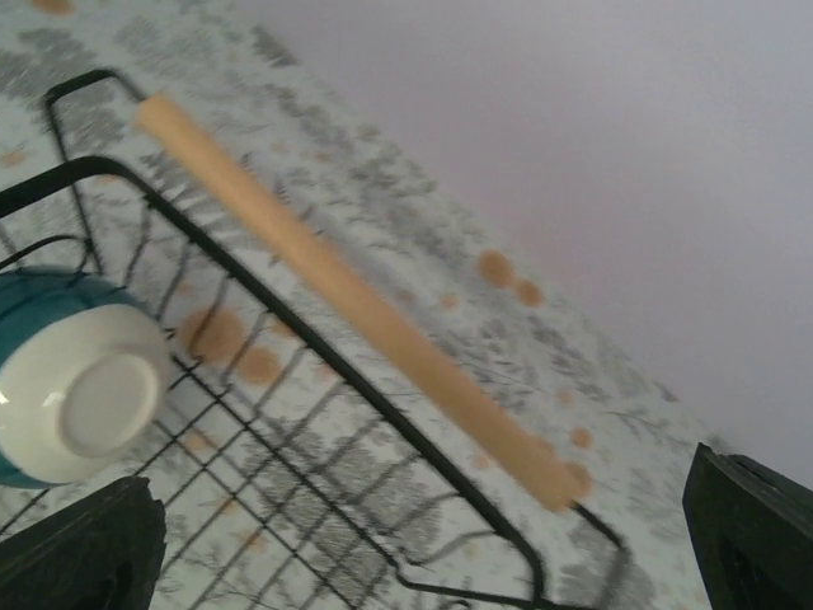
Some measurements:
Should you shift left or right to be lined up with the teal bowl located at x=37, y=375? left
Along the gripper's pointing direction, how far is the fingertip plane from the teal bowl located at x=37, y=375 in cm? 12.6cm
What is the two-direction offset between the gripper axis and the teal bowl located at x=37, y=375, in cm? 17.0cm left; 5.6cm down
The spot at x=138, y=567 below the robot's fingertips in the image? yes
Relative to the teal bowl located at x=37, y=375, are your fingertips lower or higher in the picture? lower
